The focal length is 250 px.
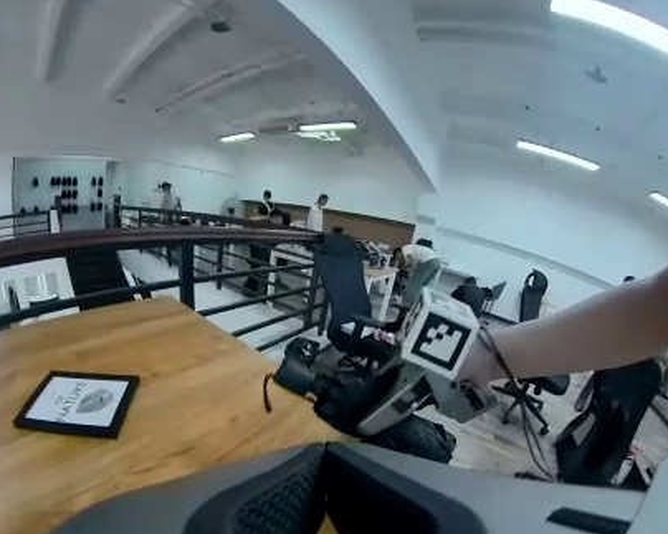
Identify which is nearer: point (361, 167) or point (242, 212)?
point (361, 167)

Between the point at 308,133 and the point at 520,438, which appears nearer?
the point at 520,438

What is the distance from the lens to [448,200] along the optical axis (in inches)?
199.62

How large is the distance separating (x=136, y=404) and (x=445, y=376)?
0.490 metres

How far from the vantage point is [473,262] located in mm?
4945

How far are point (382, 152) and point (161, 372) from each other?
6.064 metres

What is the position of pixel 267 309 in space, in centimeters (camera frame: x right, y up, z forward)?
(-74.0, -46.1, 265.6)

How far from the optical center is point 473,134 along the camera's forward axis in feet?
14.359

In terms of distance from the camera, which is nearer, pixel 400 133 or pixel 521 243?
pixel 400 133

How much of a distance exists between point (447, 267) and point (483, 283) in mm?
842

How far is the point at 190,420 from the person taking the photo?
0.321 meters

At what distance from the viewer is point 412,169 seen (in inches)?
154.10

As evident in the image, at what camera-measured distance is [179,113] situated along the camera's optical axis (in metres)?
5.192

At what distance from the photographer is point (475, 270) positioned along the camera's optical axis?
4938mm

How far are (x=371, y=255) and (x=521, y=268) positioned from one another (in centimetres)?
386.3

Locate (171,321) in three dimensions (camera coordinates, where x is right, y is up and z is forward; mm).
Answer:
(-490, -147, 647)

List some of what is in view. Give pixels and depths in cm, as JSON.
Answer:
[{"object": "umbrella", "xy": [298, 376], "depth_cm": 29.9}]

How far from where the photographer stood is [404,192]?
18.065 feet
